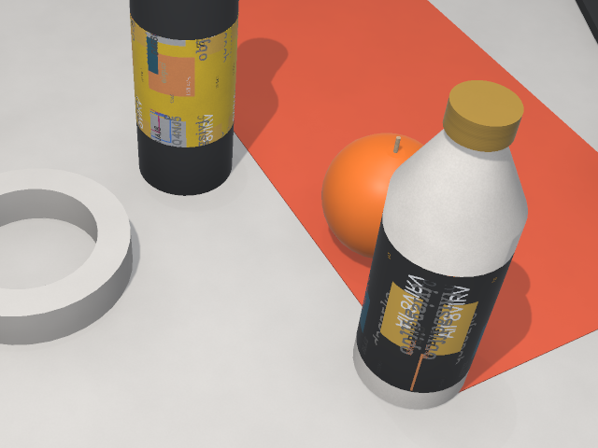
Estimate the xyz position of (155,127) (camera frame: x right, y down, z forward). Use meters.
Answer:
(-0.084, -0.057, 0.515)

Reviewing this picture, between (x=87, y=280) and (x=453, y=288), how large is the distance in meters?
0.197

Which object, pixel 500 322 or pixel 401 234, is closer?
pixel 401 234

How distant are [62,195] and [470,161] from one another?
0.848 feet

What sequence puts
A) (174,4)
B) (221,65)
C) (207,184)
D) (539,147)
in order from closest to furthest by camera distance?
(174,4), (221,65), (207,184), (539,147)

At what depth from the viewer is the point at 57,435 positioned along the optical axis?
0.426 m

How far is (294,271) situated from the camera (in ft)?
1.684

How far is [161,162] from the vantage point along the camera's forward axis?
0.533 m

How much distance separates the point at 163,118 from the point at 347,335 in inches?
6.43

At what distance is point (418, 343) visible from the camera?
41.5cm

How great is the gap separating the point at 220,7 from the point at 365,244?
15.1 centimetres

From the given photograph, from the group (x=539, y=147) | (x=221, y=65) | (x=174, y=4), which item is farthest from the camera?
(x=539, y=147)

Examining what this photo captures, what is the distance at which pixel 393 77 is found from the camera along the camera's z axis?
0.655 metres

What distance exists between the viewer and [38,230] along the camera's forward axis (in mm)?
519

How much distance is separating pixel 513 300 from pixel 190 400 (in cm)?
19.7

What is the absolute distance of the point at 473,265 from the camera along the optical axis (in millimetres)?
374

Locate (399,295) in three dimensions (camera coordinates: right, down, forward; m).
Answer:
(0.046, 0.033, 0.400)

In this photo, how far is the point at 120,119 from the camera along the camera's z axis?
23.47 inches

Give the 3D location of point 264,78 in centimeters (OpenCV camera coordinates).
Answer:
(-2.5, -10.6, 64.1)

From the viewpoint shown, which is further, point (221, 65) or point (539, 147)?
point (539, 147)

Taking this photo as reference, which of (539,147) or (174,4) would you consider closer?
(174,4)

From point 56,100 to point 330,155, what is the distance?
0.193 meters

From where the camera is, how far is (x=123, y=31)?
66.9cm
